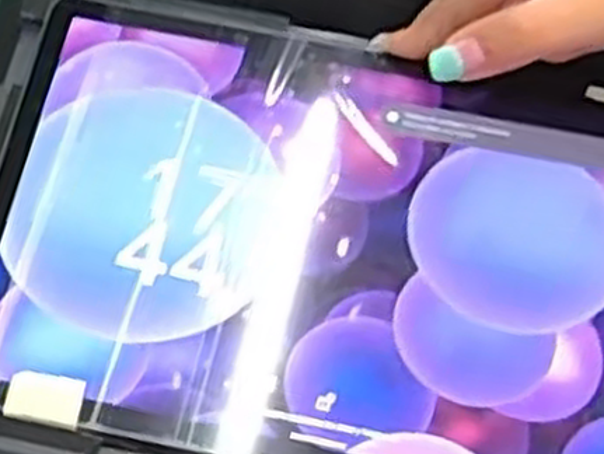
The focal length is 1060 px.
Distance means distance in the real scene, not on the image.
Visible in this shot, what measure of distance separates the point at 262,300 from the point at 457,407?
7.2 centimetres

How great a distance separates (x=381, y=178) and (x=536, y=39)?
0.071 meters

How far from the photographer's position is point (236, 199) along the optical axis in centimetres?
37.5

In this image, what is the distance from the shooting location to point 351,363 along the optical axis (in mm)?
350

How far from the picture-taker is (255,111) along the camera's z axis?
39.4 centimetres

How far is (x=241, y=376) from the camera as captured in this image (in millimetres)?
344

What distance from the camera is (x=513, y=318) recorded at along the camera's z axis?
0.367 metres

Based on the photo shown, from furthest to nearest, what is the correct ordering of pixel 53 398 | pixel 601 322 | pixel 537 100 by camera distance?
pixel 537 100
pixel 601 322
pixel 53 398

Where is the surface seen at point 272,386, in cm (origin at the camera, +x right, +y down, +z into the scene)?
(-1.0, 5.2, 34.4)

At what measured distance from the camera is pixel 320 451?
33.4cm

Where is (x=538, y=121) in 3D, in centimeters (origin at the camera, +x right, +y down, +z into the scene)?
(8.5, -3.8, 40.5)

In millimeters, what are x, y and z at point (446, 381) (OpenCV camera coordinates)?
(47, 51, 352)

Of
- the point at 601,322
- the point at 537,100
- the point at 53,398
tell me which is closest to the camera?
the point at 53,398

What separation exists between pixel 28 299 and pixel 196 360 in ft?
0.198

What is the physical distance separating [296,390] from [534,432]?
77mm

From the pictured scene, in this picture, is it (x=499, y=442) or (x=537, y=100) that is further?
(x=537, y=100)

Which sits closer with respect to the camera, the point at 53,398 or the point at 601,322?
the point at 53,398

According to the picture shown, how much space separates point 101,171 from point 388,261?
10.6cm

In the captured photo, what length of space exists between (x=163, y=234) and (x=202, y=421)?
0.228ft

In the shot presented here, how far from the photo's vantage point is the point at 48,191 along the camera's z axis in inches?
14.54

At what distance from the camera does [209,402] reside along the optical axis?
1.107 ft

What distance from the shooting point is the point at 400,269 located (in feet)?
1.212
